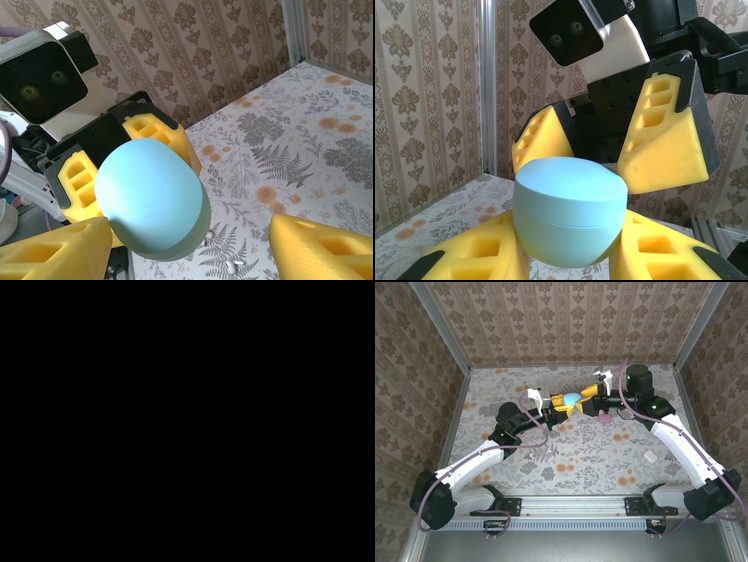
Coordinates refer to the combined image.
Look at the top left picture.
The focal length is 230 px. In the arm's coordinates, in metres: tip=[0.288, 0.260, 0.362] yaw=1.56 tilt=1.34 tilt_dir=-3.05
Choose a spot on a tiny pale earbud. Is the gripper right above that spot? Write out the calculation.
Tiny pale earbud: at (234, 266)
Spot straight below the gripper: (191, 226)
Error right in the picture ≈ -0.054 m, after correcting for the viewing angle (in raw pixels, the point is right of the landing spot)
Error up in the picture ≈ 0.113 m, after correcting for the viewing angle (in raw pixels, the point is below the landing spot)
Picture right, in the arm's axes = (cos(yaw), sin(yaw)) = (cos(1.56), sin(1.56)) = (0.011, 1.000)
Picture up, in the arm's axes = (-sin(yaw), cos(yaw)) = (-1.000, 0.011)
Move = error right × picture right + error up × picture up = -0.054 × (0.011, 1.000) + 0.113 × (-1.000, 0.011) = (-0.114, -0.053) m
New position = tip + move = (0.288, 0.260) + (-0.114, -0.053) = (0.174, 0.207) m
Length of the move = √((-0.114)² + (-0.053)²) = 0.126 m
Lined up (within 0.02 m)? 0.126 ≥ 0.02, so no
